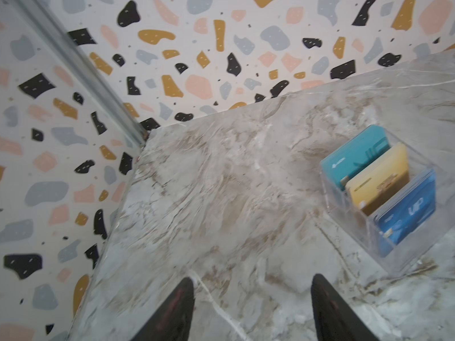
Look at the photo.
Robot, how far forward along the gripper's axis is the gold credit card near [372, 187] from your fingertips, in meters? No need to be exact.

0.12 meters.

